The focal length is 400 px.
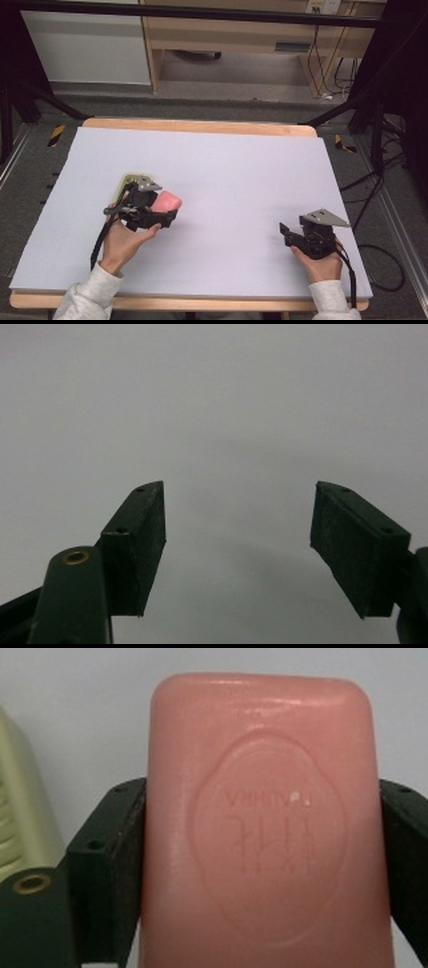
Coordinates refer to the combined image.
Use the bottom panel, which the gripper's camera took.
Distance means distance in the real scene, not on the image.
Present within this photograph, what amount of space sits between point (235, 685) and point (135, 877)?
45 millimetres

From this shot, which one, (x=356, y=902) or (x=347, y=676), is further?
(x=347, y=676)

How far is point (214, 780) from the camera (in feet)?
0.27

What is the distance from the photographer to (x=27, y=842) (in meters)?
0.15

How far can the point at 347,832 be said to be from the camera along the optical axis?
0.08 m

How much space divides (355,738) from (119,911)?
0.06 metres

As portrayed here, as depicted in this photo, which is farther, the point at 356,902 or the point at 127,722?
the point at 127,722

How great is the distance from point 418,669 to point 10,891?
243 millimetres

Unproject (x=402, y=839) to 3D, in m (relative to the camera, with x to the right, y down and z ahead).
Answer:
(0.038, 0.006, 0.081)

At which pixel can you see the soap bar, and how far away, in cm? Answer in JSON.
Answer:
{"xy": [267, 841], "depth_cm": 8.0}

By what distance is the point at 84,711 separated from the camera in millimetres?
208

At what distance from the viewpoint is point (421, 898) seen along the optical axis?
0.08 m

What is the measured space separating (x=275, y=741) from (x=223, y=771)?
0.01 metres

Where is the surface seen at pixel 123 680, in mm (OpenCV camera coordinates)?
(-50, -70, 217)

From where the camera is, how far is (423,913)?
0.08 meters

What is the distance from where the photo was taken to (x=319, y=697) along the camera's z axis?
85 millimetres

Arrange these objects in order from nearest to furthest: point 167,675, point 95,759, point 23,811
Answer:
point 23,811
point 95,759
point 167,675

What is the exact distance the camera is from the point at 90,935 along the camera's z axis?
0.239 ft
